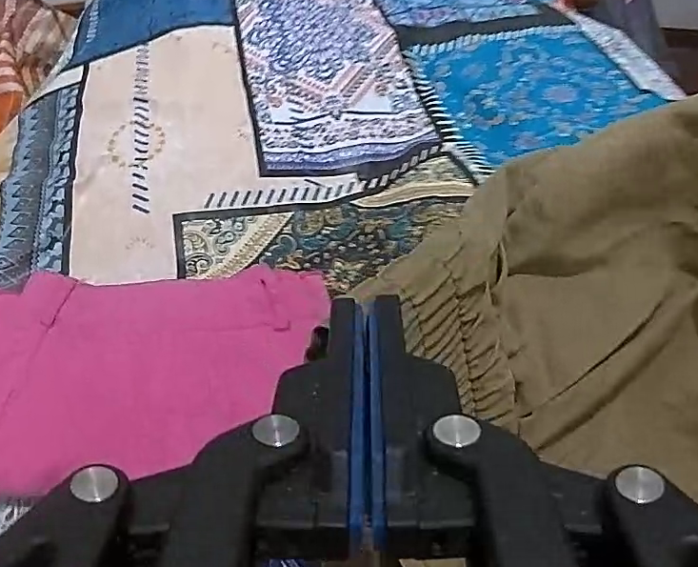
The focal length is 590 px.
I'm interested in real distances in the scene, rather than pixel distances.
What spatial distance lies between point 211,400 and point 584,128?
0.377 meters

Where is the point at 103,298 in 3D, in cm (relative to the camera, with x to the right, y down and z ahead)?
(-16.5, 1.5, 37.2)

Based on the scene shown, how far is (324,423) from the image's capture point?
8.6 centimetres

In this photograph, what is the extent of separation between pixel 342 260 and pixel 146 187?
0.572 ft

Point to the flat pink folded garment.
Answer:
[107,382]

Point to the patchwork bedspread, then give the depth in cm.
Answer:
(326, 86), 53.3 cm

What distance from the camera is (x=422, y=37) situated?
0.587 meters

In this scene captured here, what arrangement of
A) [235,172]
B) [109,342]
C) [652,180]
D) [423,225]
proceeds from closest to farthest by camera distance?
[652,180], [109,342], [423,225], [235,172]

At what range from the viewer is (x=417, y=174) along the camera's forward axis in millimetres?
467

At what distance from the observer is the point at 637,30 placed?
4.548ft

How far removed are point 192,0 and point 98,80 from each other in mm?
139

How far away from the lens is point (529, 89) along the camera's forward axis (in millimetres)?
526

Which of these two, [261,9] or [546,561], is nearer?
[546,561]

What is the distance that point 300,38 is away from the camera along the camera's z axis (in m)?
0.552

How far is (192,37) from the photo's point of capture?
535 millimetres

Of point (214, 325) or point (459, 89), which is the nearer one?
point (214, 325)

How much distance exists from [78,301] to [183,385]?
10.1 cm

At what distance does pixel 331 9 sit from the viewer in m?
0.587

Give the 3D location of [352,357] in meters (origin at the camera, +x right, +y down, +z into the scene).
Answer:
(0.001, 0.013, 0.100)
